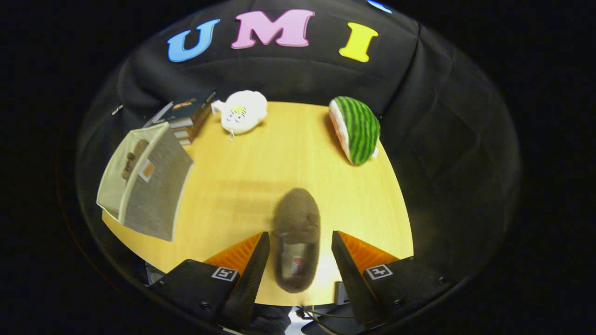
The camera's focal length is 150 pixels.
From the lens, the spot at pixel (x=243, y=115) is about four hundred eleven millimetres away.
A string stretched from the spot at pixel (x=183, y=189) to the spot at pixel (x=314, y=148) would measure four hundred nine millimetres.
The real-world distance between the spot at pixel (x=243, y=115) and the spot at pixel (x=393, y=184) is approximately five hundred nine millimetres.
